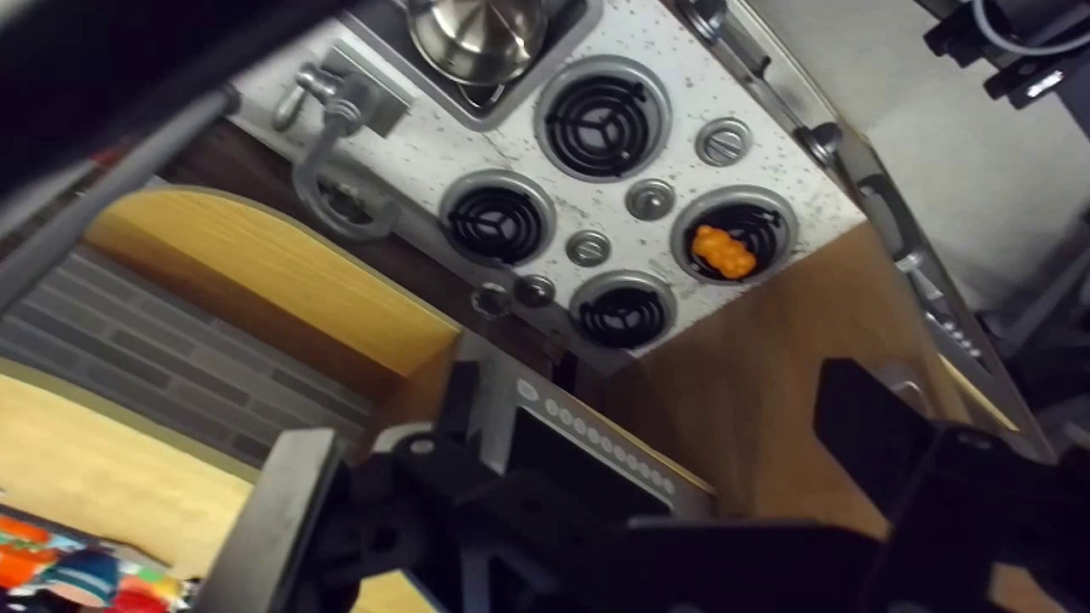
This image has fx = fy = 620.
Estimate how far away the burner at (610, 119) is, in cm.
61.1
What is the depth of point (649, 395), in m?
0.79
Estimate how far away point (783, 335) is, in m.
0.67
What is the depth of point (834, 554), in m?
0.09
